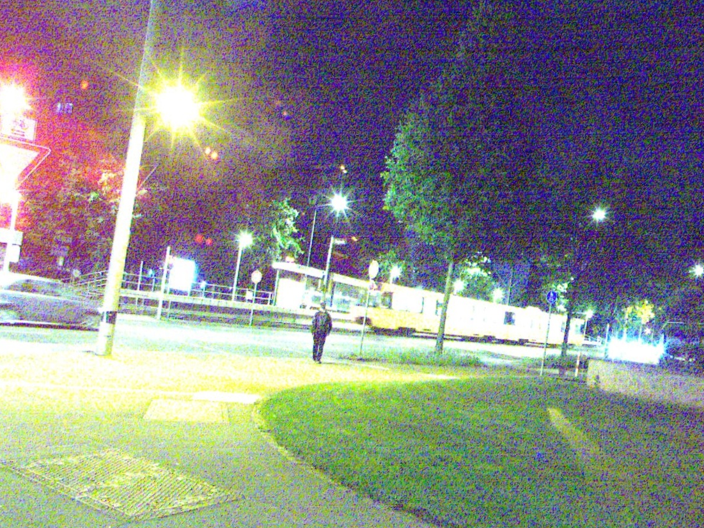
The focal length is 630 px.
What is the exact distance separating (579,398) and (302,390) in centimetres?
482

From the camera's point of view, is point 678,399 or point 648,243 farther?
point 648,243

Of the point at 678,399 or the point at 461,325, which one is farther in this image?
the point at 461,325

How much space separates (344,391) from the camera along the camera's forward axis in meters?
9.94

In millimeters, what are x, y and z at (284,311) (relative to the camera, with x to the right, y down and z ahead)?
(-4615, 3265, 45068)

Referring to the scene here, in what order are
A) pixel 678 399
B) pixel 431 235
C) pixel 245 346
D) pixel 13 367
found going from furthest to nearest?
pixel 431 235 → pixel 245 346 → pixel 13 367 → pixel 678 399

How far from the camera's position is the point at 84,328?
20.5m

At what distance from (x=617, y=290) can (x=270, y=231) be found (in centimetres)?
3186

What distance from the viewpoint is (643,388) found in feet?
24.8

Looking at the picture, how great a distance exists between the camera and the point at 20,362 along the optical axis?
38.6 ft

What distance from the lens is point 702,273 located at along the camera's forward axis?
182 feet

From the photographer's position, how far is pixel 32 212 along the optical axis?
5071 centimetres

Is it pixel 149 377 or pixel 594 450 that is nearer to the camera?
pixel 594 450

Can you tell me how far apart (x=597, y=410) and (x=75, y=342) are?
48.3 feet

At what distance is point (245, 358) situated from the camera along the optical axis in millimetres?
17491

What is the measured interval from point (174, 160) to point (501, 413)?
7135 cm

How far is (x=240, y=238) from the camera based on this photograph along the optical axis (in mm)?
56527

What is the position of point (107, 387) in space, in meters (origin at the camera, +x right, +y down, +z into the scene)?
(-3.56, 1.77, 9.70)

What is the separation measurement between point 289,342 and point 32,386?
18.2 m

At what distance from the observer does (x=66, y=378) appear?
10.0 m

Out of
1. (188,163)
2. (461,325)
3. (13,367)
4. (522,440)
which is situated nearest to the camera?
(522,440)

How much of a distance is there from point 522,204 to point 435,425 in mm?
17739

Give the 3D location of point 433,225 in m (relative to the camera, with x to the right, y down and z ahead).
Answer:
(3.20, -1.43, 24.57)
